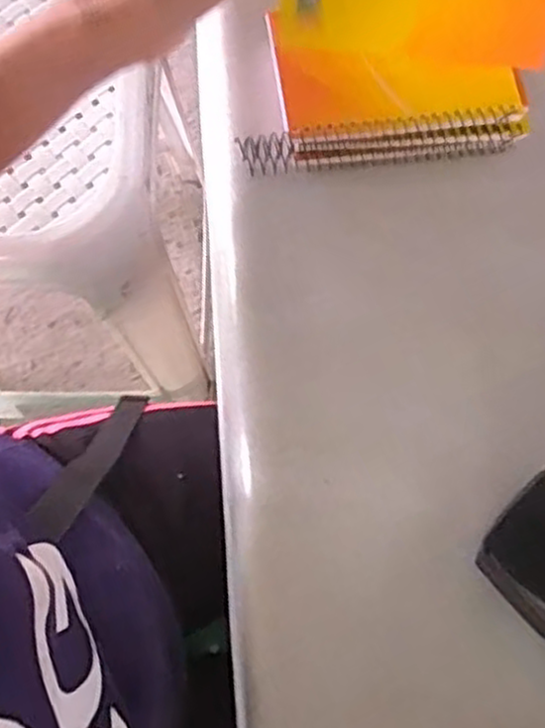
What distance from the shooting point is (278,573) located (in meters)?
0.390

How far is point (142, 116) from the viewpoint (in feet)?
2.337

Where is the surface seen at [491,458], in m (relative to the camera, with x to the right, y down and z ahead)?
(0.110, 0.046, 0.390)

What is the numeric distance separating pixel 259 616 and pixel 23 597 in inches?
5.34

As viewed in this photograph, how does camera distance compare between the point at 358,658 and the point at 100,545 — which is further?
the point at 100,545

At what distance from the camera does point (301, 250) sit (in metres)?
0.419

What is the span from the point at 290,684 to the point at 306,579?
0.046 metres

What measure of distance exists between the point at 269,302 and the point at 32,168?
37.5 centimetres

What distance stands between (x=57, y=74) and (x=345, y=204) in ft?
0.579

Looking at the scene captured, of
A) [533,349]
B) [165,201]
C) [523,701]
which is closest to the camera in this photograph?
[523,701]

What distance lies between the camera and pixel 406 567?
384 mm

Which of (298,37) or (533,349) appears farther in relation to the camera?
(533,349)

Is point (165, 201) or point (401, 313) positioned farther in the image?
point (165, 201)

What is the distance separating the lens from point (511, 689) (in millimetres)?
371

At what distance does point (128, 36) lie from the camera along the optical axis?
312mm

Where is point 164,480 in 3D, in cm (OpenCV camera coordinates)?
(-7.6, 8.0, 54.8)

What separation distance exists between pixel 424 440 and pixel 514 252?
4.78 inches

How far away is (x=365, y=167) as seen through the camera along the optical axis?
42.4 cm

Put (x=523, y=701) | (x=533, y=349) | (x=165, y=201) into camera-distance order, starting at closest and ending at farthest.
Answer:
(x=523, y=701), (x=533, y=349), (x=165, y=201)

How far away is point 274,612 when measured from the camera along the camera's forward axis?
1.265ft

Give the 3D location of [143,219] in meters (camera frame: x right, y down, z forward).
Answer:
(-0.121, -0.135, 0.697)

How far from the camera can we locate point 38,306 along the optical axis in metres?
1.206

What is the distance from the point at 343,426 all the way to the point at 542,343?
11.7 cm
